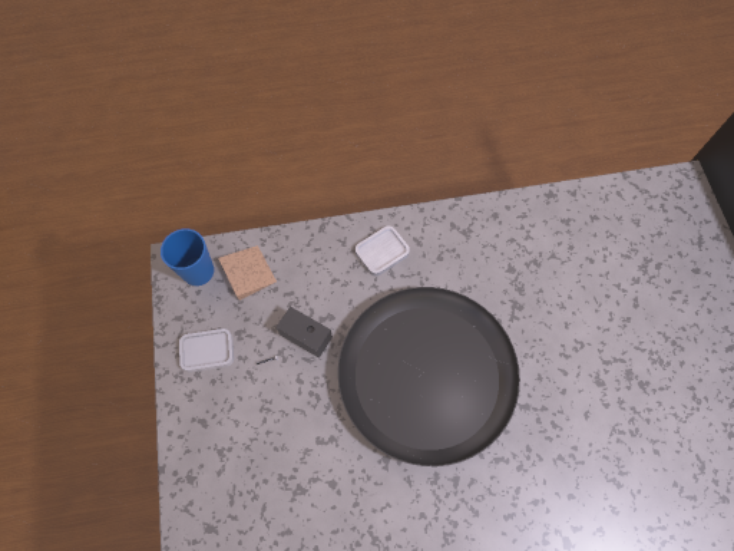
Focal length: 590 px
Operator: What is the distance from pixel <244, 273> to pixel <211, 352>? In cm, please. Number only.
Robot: 13
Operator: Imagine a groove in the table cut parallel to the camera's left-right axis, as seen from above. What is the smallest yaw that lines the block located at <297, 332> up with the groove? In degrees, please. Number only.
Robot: 31
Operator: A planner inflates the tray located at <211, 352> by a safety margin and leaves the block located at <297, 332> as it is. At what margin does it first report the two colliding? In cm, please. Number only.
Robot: 7
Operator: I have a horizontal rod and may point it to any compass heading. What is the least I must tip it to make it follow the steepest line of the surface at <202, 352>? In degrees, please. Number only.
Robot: 0
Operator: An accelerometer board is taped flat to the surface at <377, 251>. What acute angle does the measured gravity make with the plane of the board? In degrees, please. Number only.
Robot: 90
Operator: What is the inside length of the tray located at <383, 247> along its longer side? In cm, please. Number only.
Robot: 6
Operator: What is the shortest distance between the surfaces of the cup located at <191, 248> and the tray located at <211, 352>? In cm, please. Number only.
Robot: 8
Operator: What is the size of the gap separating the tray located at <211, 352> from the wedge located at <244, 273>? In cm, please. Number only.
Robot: 5
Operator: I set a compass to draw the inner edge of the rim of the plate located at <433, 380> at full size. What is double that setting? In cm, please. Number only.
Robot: 25
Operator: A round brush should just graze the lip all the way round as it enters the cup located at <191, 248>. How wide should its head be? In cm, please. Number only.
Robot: 6
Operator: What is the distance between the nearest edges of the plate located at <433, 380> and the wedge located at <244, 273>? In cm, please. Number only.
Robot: 14
